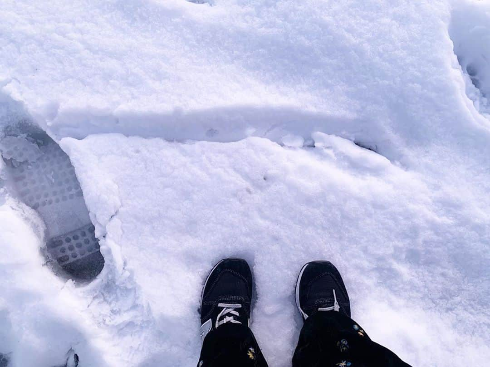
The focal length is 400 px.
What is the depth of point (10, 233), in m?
0.73
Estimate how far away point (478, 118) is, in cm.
76.9
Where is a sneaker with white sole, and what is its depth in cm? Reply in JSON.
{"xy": [227, 295], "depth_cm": 74.9}
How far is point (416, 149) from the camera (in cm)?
77.3
